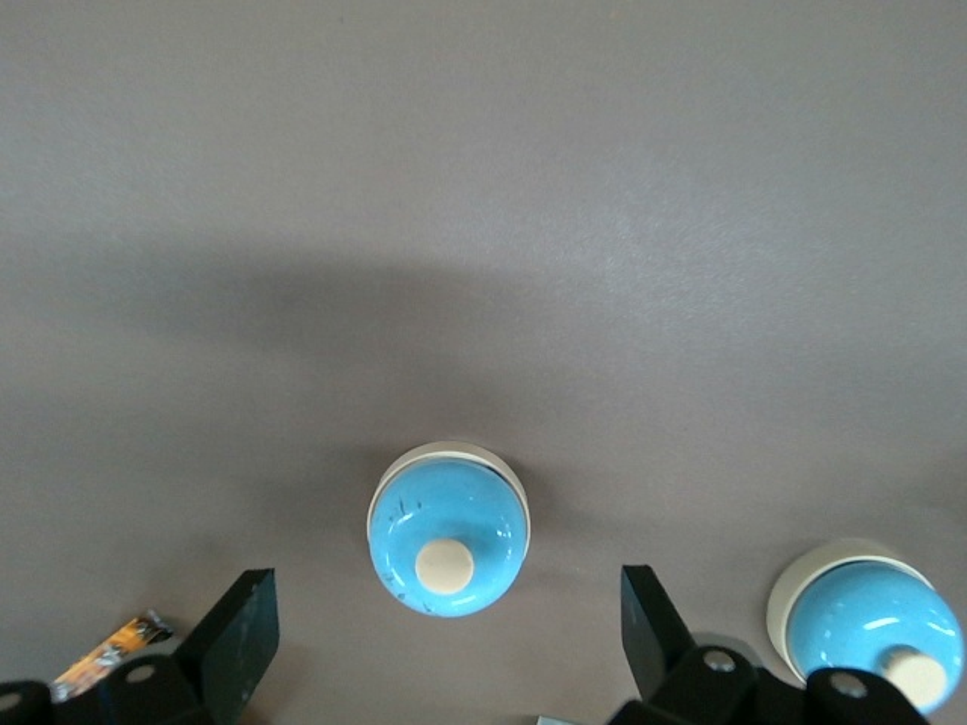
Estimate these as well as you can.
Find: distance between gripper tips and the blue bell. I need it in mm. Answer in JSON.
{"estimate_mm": 40}
